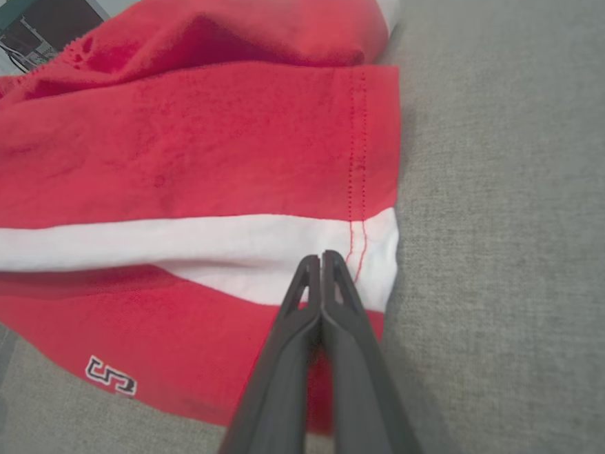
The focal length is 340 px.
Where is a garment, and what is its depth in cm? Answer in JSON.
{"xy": [119, 185], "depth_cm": 11.7}
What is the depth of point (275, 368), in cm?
6.5
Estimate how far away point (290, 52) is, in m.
0.124
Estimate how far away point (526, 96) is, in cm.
11.9
